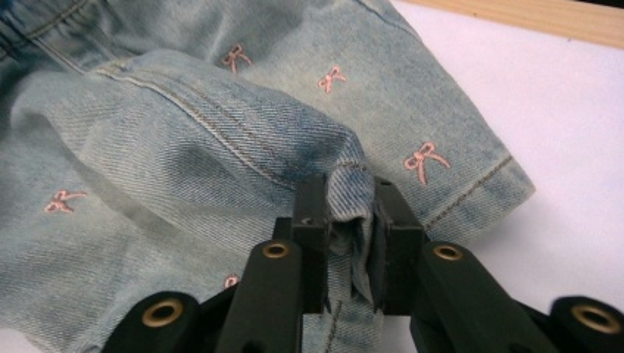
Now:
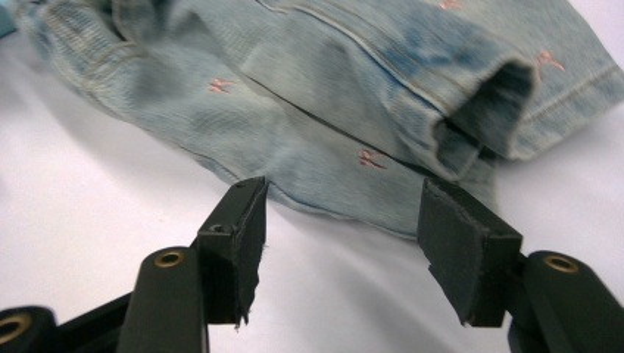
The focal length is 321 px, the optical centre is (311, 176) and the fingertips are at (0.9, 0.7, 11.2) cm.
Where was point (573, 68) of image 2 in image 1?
[458, 165]
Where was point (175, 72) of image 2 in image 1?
[11, 186]
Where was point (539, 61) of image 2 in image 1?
[423, 155]
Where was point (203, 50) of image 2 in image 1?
[53, 151]
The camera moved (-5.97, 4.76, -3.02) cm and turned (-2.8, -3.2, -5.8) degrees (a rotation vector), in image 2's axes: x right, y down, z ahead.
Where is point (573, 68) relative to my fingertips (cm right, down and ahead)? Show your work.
Match in image 1: (458, 165)
Lens distortion: small
With the camera's turn undone = (458, 165) rotated by (2.8, 3.2, 5.8) degrees = (482, 165)
Disparity in y = 165 - 68 = 97 px
Pixels from centre = 165 - 176 = -11 px
Depth = (focal length · move down - pixels from centre · move ahead) / disparity = (321 · 4.76 - (-11) · (-3.02)) / 97 = (1527.96 - 33.22) / 97 = 1494.74 / 97 = 15.4 cm
Right of the camera ≈ 12.7 cm
Down from the camera ≈ -5.3 cm
From the fingertips = (right, down, depth) - fingertips = (12.7, -5.3, 15.4) - (0.9, 0.7, 11.2) = (11.8, -6.0, 4.2) cm
Between the fingers? no
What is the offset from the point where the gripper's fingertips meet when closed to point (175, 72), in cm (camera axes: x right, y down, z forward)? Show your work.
Match in image 1: (11, 186)
Lens distortion: small
With the camera's turn undone = (11, 186) rotated by (2.8, 3.2, 5.8) degrees = (44, 142)
Disparity in x = 44 - 175 = -131 px
Pixels from centre = 44 - 311 = -267 px
Depth = (focal length · move right - pixels from centre · move ahead) / disparity = (321 · (-5.97) - (-267) · (-3.02)) / (-131) = (-1916.37 - 806.34) / (-131) = -2722.71 / (-131) = 20.8 cm
Right of the camera = (x - centre x) · depth / focal length = (175 - 311) · 20.8 / 321 = -8.8 cm
Down from the camera = (y - centre y) · depth / focal length = (72 - 176) · 20.8 / 321 = -6.7 cm
From the fingertips = (right, down, depth) - fingertips = (-8.8, -6.7, 20.8) - (0.9, 0.7, 11.2) = (-9.7, -7.4, 9.6) cm
Between the fingers? no
